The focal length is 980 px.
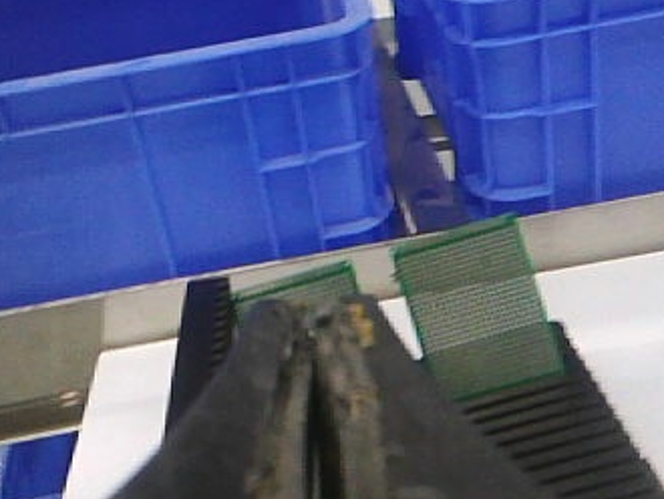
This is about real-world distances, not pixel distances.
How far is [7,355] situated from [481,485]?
0.575 meters

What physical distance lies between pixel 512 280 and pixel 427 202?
18.8 centimetres

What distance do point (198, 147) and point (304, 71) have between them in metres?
0.077

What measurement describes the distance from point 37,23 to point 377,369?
78.6 cm

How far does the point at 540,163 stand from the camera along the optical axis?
0.598 m

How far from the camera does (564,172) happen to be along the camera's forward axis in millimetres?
601

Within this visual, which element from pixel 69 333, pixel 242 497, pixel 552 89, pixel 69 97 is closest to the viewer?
pixel 242 497

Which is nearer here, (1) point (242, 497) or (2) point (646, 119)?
(1) point (242, 497)

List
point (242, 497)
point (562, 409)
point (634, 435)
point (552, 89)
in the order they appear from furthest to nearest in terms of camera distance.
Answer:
point (552, 89) → point (634, 435) → point (562, 409) → point (242, 497)

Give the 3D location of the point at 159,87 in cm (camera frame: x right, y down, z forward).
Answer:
(-9.5, -8.9, 53.6)

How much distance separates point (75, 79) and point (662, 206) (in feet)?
1.170

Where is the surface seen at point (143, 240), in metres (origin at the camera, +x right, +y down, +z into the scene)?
(-0.113, -0.006, 0.593)

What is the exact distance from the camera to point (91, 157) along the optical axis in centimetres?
55.7

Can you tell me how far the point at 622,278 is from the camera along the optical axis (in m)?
0.592

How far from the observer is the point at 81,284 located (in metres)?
0.605

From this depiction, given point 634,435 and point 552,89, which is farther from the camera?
point 552,89

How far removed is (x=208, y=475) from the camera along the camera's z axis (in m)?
0.082

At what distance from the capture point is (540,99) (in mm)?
572

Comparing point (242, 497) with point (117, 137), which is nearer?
point (242, 497)

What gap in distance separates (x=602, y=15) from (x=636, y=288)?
15.8cm

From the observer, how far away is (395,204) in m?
0.640

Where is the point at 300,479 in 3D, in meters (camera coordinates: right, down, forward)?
(-0.003, 0.021, 0.096)

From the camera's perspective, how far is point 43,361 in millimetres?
619
